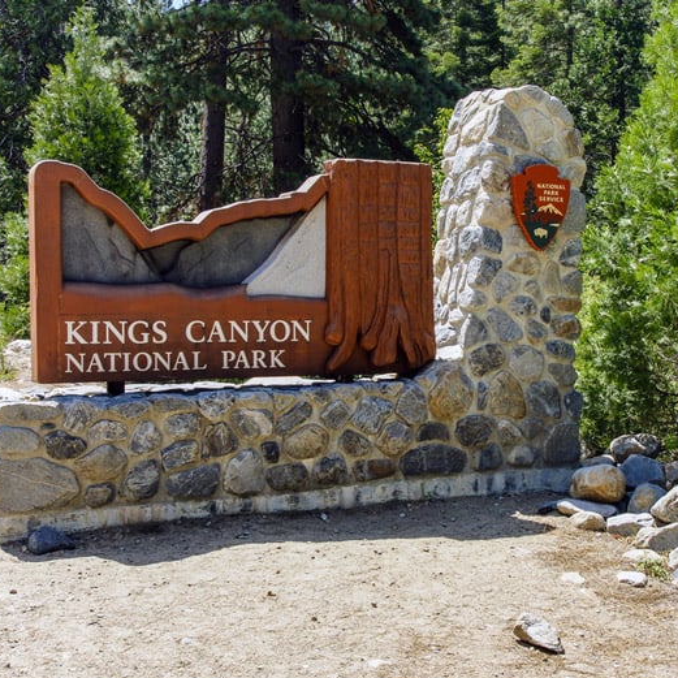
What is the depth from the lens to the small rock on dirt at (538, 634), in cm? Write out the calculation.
Opposite edges: (512, 628), (564, 648)
True span parallel to the image plane ≈ 24.1 cm
Span in pixels = √((564 − 512)² + (648 − 628)²) = 56 px
Focal length ≈ 930 px
Distance from the camera = focal length × true span / span in pixels = 930 × 24.1 / 56 = 400.2 cm
